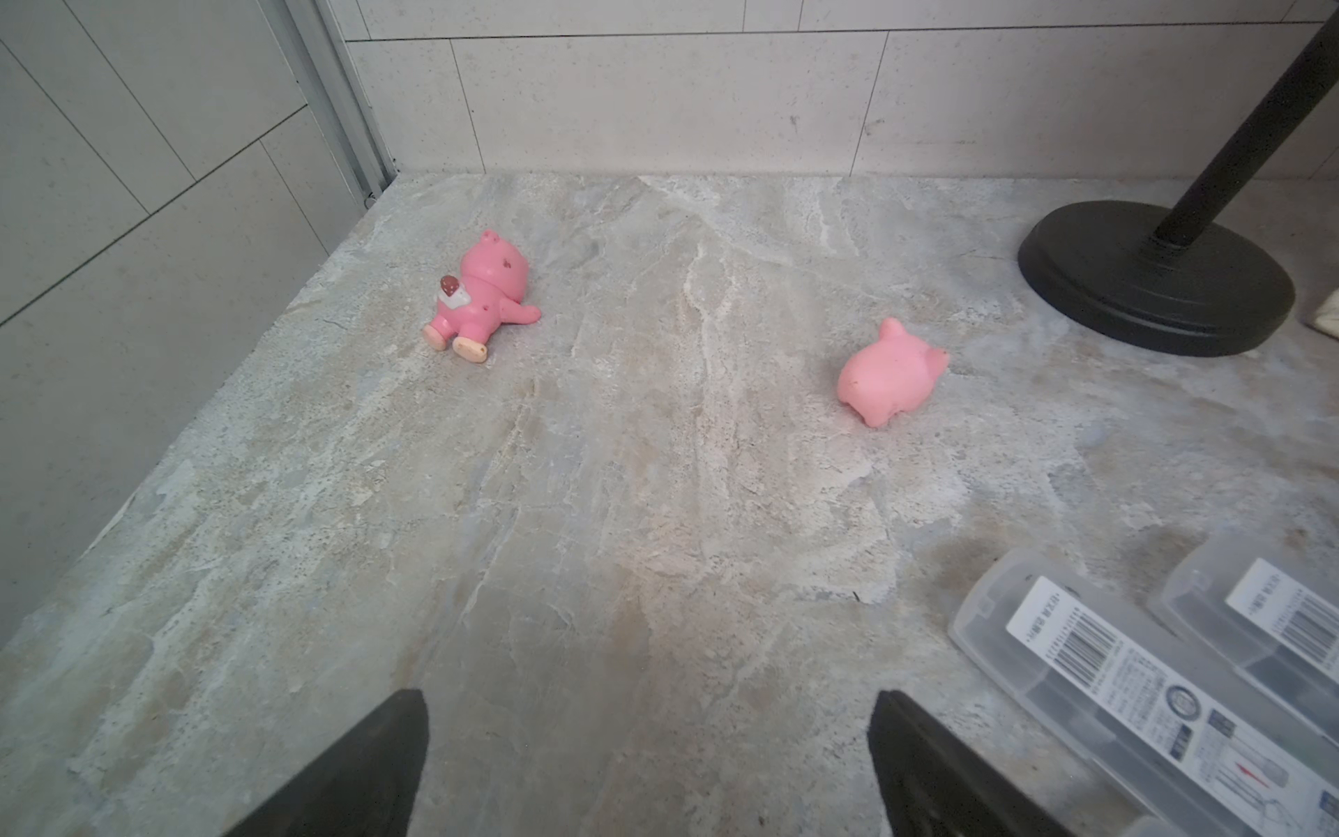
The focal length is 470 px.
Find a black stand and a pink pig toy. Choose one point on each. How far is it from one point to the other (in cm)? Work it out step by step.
Black stand: pixel (1137, 268), depth ≈ 23.6 cm
Pink pig toy: pixel (481, 298), depth ≈ 23.4 cm
Difference across the image ≈ 33.1 cm
Depth difference = 23.6 - 23.4 = 0.2 cm
Straight-line distance = sqrt(difference across the image^2 + depth difference^2) = sqrt(33.1^2 + 0.2^2) = 33.1 cm
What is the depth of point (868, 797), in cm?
13.1
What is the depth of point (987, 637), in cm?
14.4
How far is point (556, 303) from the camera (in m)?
0.266
